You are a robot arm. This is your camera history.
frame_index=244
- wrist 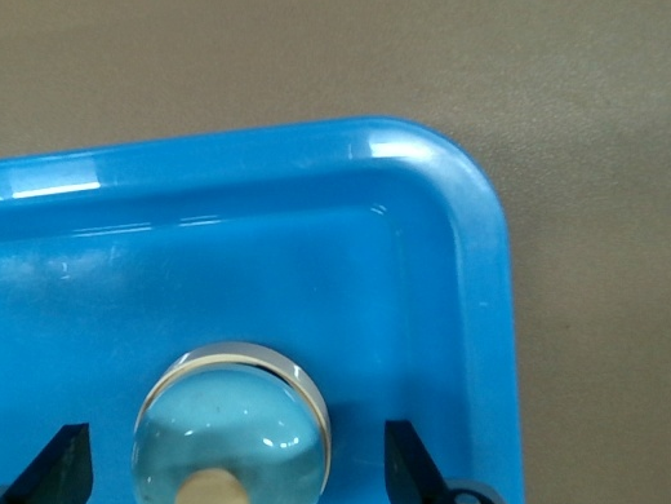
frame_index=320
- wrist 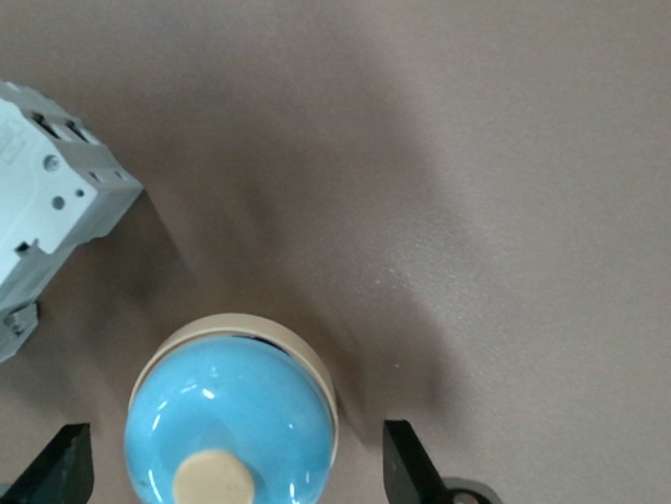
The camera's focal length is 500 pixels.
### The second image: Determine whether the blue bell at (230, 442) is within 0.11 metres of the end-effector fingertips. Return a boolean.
true

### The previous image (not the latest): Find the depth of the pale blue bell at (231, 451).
0.135 metres

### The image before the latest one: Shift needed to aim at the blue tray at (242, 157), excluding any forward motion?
0.003 metres right, then 0.087 metres up

